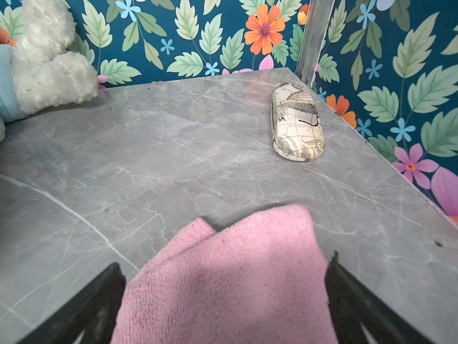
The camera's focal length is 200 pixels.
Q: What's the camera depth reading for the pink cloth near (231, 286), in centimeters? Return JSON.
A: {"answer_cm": 13.5}
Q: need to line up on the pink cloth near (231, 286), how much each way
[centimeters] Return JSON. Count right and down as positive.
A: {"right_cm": 0.9, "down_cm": 4.4}
